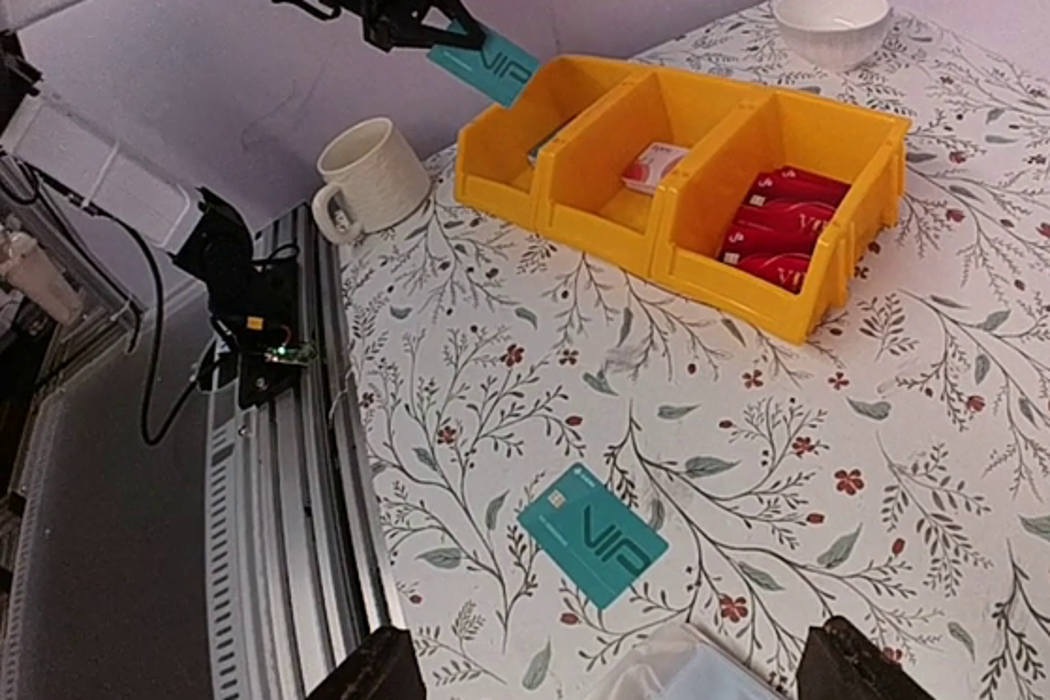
Measured side to side, is the teal credit card near (588, 532) larger than 2 cm? True or false?
true
Next: the white cup near (376, 179) or the teal credit card near (588, 532), which is closer to the camera?
the teal credit card
